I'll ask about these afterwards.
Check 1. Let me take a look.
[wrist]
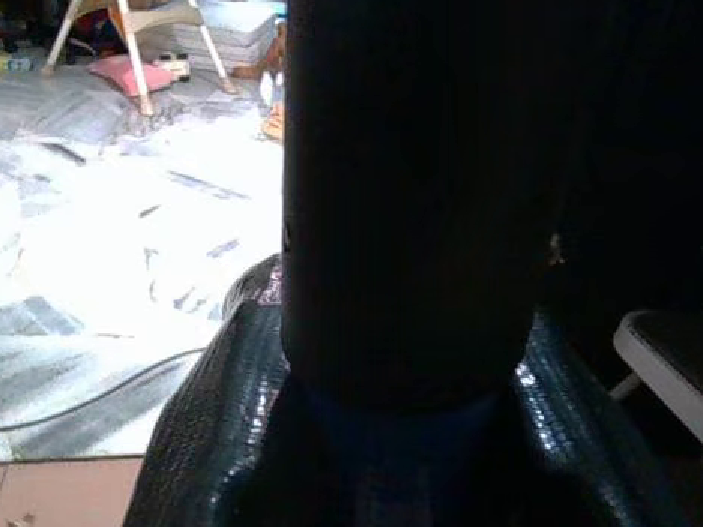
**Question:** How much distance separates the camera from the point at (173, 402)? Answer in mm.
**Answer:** 62 mm

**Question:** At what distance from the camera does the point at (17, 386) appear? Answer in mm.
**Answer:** 1122 mm

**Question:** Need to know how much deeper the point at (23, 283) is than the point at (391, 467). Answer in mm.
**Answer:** 1310 mm

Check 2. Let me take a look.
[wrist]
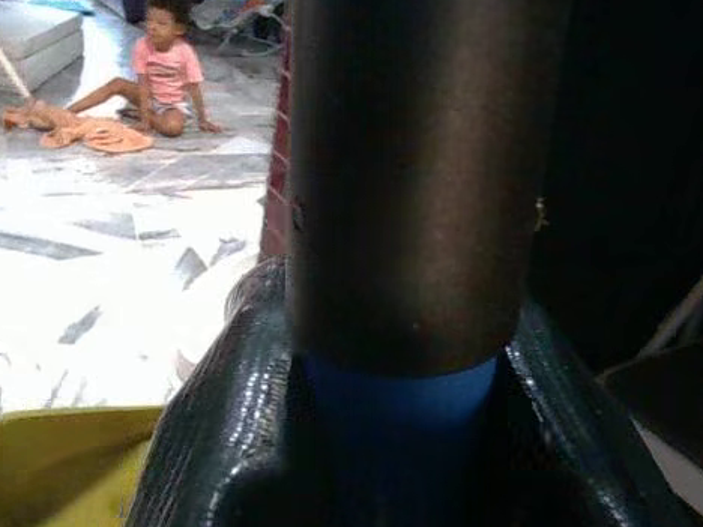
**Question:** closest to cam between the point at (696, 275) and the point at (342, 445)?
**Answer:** the point at (342, 445)

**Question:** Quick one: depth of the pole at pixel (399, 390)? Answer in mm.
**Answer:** 60 mm

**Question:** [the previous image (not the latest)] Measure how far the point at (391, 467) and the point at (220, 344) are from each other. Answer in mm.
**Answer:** 22 mm

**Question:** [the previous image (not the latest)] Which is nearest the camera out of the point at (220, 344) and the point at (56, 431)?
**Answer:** the point at (220, 344)

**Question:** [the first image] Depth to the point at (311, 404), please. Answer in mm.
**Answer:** 64 mm

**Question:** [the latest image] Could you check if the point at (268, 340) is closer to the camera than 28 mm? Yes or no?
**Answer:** no

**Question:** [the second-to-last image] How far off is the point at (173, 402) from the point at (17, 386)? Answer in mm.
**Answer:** 1243 mm

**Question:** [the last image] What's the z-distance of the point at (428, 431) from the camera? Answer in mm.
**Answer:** 63 mm

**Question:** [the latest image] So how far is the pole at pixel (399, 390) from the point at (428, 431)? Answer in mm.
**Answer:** 6 mm

